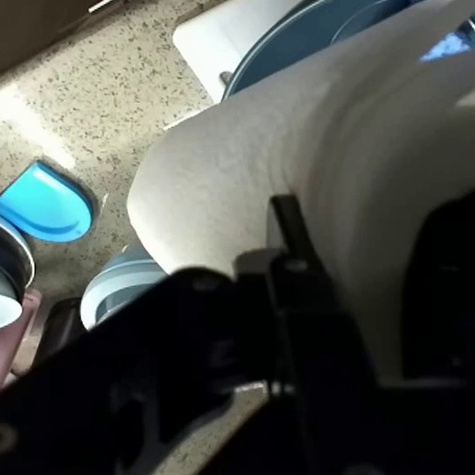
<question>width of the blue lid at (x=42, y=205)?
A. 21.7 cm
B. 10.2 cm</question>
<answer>B</answer>
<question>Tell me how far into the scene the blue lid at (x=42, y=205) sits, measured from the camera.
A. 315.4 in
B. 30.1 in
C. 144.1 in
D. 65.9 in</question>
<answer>B</answer>
